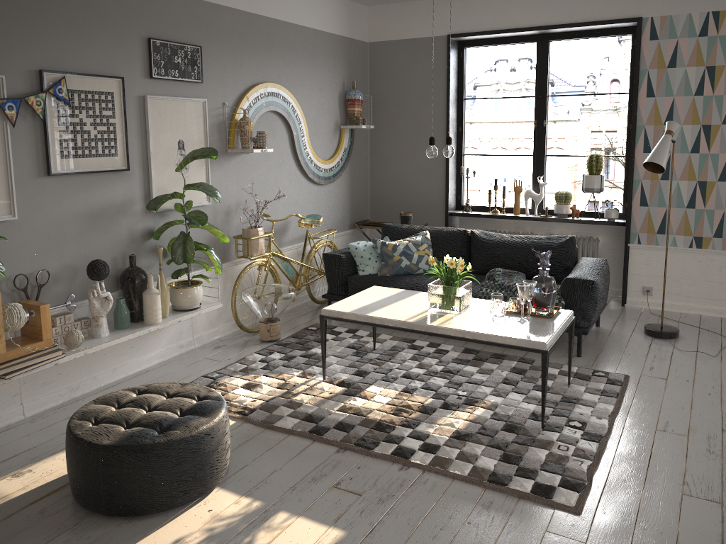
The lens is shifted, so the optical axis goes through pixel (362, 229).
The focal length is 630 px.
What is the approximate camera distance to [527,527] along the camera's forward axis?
8.52 ft

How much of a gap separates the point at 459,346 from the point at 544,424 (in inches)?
51.8

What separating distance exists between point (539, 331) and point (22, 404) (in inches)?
118

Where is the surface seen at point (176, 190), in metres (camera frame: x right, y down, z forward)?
(-1.36, -0.28, 4.56)

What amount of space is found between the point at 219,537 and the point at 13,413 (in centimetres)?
178

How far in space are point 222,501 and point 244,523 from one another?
215 millimetres

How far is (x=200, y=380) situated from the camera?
4137 mm

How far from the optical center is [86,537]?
256 cm

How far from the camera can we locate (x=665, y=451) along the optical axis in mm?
3207

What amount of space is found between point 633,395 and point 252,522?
2488mm

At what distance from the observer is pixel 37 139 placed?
3630mm

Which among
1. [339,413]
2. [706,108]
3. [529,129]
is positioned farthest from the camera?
[529,129]

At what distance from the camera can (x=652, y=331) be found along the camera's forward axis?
16.4ft

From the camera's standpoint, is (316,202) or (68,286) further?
(316,202)

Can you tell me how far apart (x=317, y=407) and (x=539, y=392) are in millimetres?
1393

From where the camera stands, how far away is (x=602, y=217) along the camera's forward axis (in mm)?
6121

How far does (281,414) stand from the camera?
3625 mm

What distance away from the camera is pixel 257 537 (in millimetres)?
2543

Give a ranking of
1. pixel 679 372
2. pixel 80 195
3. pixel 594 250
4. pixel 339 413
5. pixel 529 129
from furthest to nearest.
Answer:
pixel 529 129
pixel 594 250
pixel 679 372
pixel 80 195
pixel 339 413

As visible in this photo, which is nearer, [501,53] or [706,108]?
[706,108]

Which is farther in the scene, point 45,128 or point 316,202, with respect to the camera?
point 316,202

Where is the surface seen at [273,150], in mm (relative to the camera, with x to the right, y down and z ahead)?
(-794, -697, 5556)

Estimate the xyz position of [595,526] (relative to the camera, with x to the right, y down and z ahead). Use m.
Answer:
(0.96, 1.23, 2.60)
